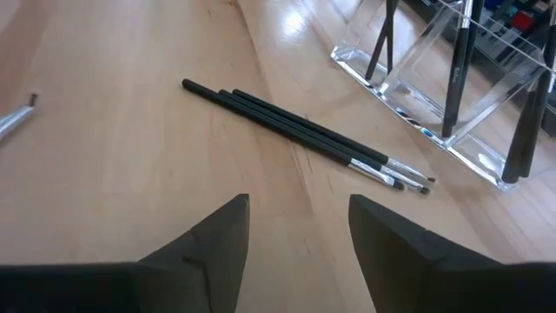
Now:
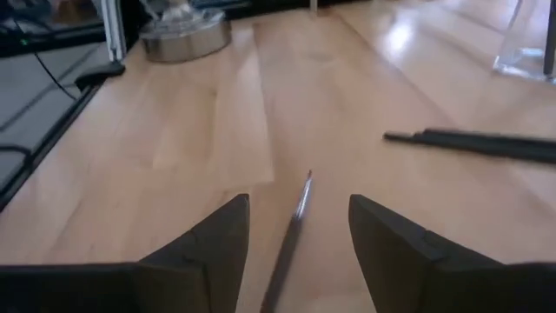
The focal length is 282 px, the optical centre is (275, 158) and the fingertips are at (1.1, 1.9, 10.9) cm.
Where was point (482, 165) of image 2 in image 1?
[272, 145]
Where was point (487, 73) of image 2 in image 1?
[325, 58]
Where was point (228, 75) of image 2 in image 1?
out of view
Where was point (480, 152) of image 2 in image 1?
[274, 131]
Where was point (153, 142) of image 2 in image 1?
out of view
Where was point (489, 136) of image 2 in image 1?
[290, 115]
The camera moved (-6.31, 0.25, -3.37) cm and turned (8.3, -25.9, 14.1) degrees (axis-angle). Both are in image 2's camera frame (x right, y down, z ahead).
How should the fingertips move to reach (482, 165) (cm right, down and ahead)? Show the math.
Same point in image 1: (272, 145)
Lens distortion: small
Without the rotation = (272, 145) rotated by (-8.3, 25.9, -14.1) degrees = (409, 171)
Parallax in x = 409 - 482 = -73 px
Pixels from centre = 409 - 275 = 134 px
Depth = (focal length * move right - pixels from centre * move ahead) / parallax = (282 * (-6.31) - 134 * (-3.37)) / (-73) = (-1779.42 - (-451.58)) / (-73) = -1327.84 / (-73) = 18.2 cm
Right of the camera = (x - centre x) * depth / focal length = (482 - 275) * 18.2 / 282 = 13.4 cm
Down from the camera = (y - centre y) * depth / focal length = (165 - 158) * 18.2 / 282 = 0.5 cm
From the fingertips = (right, down, depth) - fingertips = (13.4, 0.5, 18.2) - (1.1, 1.9, 10.9) = (12.3, -1.4, 7.3) cm
Between the fingers? no
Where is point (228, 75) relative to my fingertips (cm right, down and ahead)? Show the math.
Same point in image 1: out of view, so can't triangulate
Depth by eye ~ 32.6 cm
Right of the camera = (x - centre x) * depth / focal length = (228 - 275) * 32.6 / 282 = -5.4 cm
Down from the camera = (y - centre y) * depth / focal length = (75 - 158) * 32.6 / 282 = -9.6 cm
From the fingertips = (right, down, depth) - fingertips = (-5.4, -9.6, 32.6) - (1.1, 1.9, 10.9) = (-6.5, -11.5, 21.7) cm
Between the fingers? no
